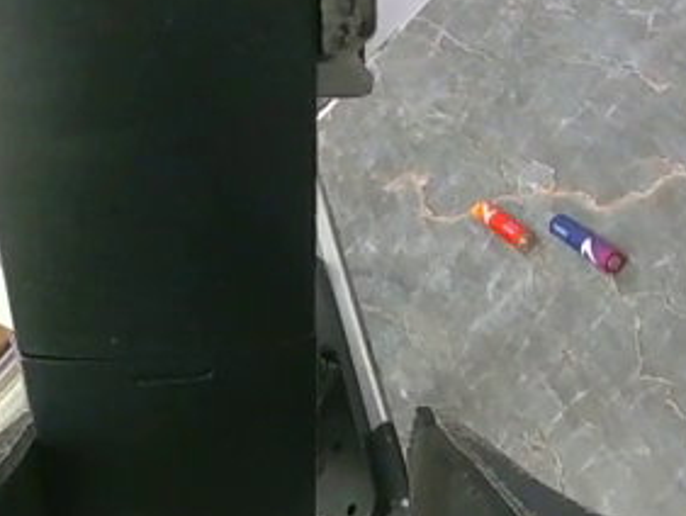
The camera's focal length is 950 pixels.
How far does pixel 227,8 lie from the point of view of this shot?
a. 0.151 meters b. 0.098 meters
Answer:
b. 0.098 meters
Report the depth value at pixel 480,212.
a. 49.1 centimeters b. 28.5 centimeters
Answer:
a. 49.1 centimeters
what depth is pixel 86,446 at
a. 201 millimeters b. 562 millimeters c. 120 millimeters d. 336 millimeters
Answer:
c. 120 millimeters
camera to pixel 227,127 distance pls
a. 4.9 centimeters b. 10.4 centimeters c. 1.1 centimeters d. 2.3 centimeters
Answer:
b. 10.4 centimeters
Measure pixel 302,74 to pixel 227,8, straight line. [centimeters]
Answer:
1.1 centimeters
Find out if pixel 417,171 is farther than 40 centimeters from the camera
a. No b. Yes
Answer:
b. Yes
